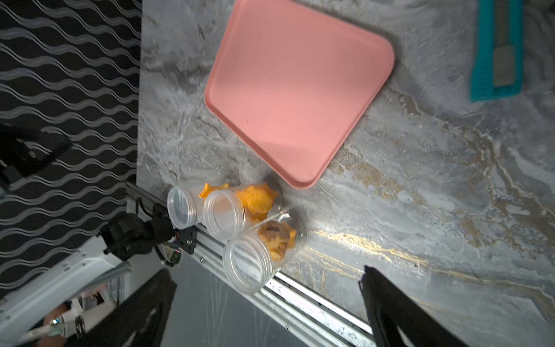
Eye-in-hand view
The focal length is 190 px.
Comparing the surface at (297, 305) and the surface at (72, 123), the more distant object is the surface at (72, 123).
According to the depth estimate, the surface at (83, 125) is 57.7 centimetres from the camera.
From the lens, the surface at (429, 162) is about 23.0 centimetres away.
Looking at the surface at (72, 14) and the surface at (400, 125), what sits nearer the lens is the surface at (400, 125).
